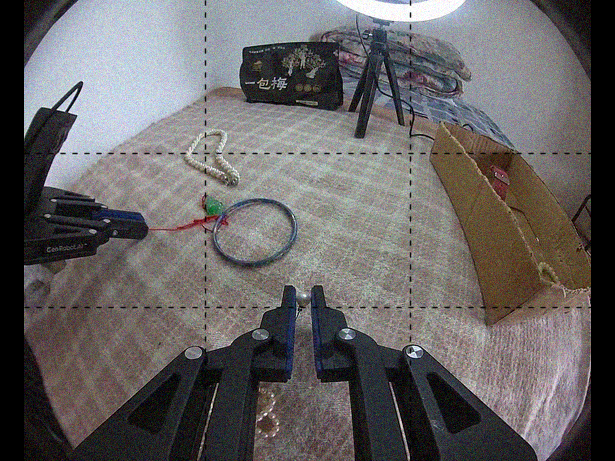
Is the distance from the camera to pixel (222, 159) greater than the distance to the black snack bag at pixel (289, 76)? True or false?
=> False
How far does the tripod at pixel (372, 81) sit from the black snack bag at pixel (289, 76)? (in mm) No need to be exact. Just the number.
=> 192
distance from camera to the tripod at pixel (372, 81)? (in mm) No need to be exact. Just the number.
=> 268
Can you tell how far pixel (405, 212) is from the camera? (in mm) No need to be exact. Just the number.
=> 189
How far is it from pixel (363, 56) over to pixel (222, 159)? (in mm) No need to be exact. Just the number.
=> 977
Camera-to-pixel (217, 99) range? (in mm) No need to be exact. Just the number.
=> 482
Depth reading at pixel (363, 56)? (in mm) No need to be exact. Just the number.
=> 741
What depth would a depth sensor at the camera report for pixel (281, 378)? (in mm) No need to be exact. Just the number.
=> 63
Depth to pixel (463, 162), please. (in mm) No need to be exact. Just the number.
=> 166
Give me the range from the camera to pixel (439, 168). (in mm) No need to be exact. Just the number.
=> 231
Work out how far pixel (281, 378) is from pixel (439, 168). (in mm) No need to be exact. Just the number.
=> 282
